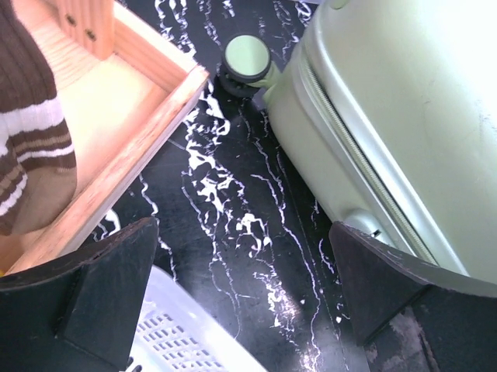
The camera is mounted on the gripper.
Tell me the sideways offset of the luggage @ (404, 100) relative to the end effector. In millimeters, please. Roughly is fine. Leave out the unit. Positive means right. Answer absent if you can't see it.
+109
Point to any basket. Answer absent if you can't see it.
(194, 341)
